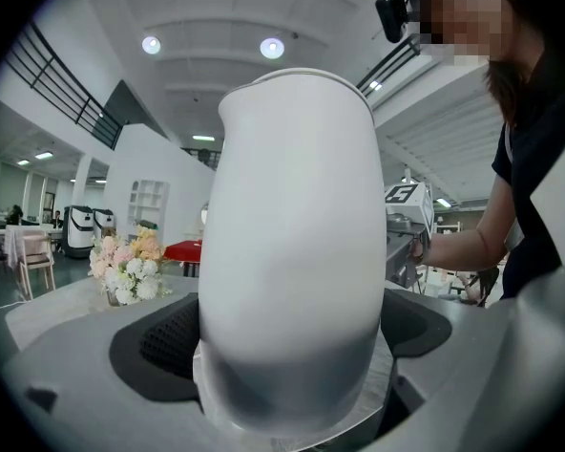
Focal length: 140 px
* **distance between the surface at (x=210, y=107) and the surface at (x=198, y=203):** 3354mm
* **far object the surface at (x=410, y=202) vs the surface at (x=346, y=149):** The surface at (x=410, y=202)
* **camera depth of the surface at (x=345, y=126):** 58mm
* **the surface at (x=210, y=107) camera depth:** 3574mm
* **the surface at (x=360, y=144) distance to camera:** 60mm
* **depth to the surface at (x=177, y=177):** 2870mm
* **the surface at (x=198, y=203) observed depth:** 3016mm
